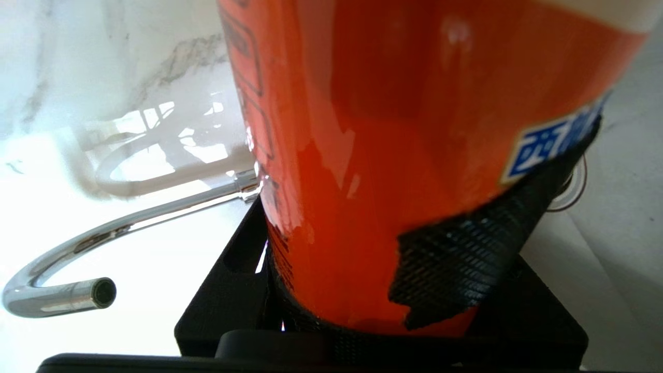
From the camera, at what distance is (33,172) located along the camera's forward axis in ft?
1.322

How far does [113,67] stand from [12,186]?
19.0 centimetres

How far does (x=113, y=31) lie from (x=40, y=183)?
0.681 feet

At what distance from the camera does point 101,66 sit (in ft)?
1.266

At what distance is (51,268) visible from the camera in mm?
319

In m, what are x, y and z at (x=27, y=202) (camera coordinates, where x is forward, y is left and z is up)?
(0.413, 0.379, -0.014)

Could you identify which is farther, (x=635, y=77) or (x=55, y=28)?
(x=55, y=28)

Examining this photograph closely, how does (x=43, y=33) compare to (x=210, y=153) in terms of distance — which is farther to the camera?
(x=210, y=153)

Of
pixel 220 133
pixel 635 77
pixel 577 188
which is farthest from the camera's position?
pixel 220 133

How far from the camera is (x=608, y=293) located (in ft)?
1.137

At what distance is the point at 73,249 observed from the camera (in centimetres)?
33.3

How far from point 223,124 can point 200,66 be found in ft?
0.261

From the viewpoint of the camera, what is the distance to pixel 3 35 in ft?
1.136

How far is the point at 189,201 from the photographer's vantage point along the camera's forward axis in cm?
44.0

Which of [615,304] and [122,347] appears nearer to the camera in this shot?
[615,304]

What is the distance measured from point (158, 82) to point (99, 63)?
62 mm

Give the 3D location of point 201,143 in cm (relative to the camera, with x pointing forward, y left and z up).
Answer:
(46.0, 18.0, 6.6)

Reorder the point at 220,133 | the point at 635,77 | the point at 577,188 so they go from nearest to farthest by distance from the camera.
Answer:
1. the point at 635,77
2. the point at 577,188
3. the point at 220,133

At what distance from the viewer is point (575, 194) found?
353 mm

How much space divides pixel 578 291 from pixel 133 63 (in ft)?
1.908

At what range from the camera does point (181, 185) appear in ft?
1.541

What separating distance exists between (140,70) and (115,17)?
0.058 metres

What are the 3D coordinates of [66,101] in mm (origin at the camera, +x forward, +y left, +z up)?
(386, 311, 104)
